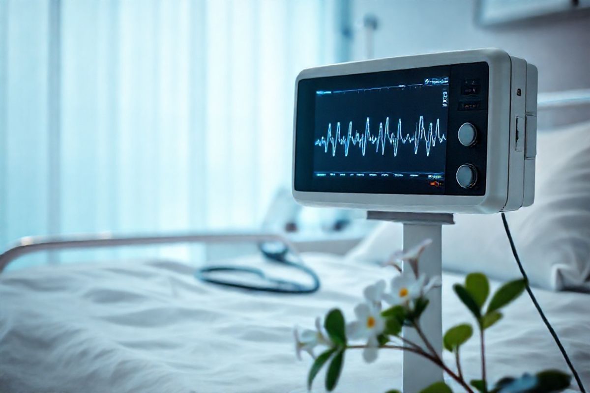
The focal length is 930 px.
the depth at the heart monitor?
42.8 inches
Quick one: depth of the stethoscope?
78.1 inches
What's the length of the vector from the monitor screen at pixel (374,132) to point (552,32)?
68.0 inches
I'm checking: the black screen bezel further than 18 inches from the camera?
yep
Please report the distance between the lens and point (552,32).
105.1 inches
Could you work out the distance between the heart monitor at pixel (418,133) and the black screen bezel at pixel (396,77)?
2.8 inches
Is it the case that the white monitor casing is closer to the camera than point (576,198)?
yep
